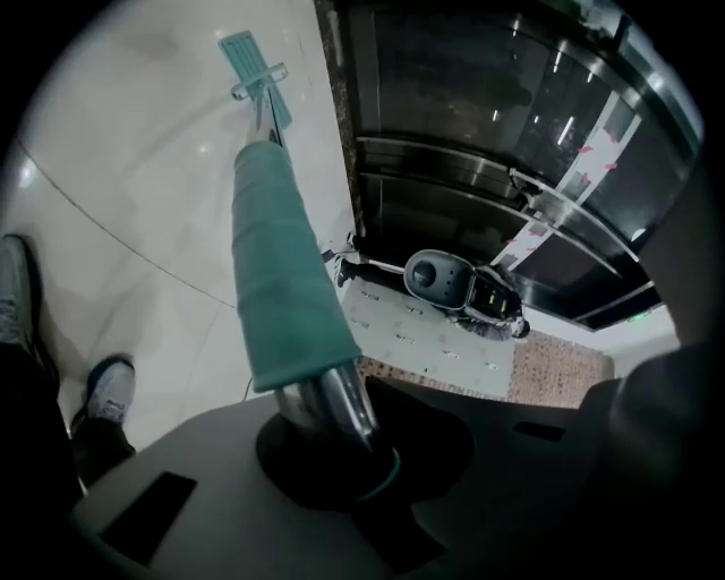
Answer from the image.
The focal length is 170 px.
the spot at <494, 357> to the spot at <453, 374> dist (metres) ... 0.45
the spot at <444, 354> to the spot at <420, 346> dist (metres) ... 0.22
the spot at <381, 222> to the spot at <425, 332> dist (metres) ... 1.01
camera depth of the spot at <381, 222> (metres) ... 1.37
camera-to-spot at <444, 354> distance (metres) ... 1.33
